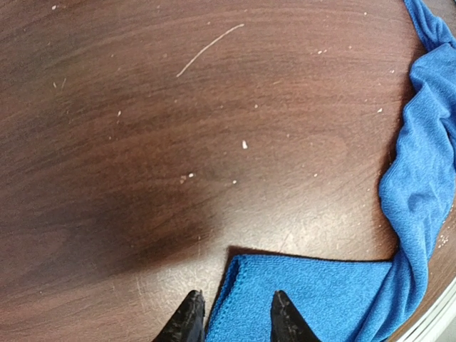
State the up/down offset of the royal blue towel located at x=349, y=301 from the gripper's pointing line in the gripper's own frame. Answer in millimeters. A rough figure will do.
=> 72 mm down.
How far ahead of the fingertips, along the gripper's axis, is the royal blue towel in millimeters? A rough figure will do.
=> 45 mm from the fingertips.
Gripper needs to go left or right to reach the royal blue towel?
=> The royal blue towel? right.
